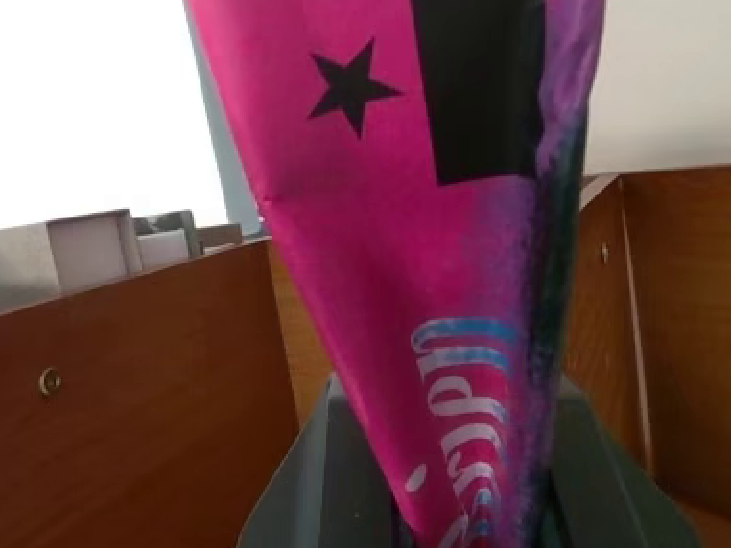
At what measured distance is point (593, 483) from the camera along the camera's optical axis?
0.221ft

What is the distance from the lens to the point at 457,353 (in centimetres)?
6.0

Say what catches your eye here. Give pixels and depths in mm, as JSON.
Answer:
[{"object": "pink cover", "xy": [424, 144], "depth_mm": 58}]

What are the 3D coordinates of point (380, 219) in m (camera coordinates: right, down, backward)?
(0.001, -0.004, -0.059)

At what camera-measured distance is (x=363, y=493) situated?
2.58 inches

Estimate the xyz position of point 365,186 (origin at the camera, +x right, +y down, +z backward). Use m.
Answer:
(0.000, -0.007, -0.059)

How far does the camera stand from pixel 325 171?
0.059 m

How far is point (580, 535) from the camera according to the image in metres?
0.062

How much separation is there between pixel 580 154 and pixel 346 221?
19 millimetres

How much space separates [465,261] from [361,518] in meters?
0.024

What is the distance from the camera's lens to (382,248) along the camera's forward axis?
59 mm

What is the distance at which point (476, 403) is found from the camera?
6.0 cm

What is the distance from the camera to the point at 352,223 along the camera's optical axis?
0.059 metres

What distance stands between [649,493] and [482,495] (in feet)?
0.056

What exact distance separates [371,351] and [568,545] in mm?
23
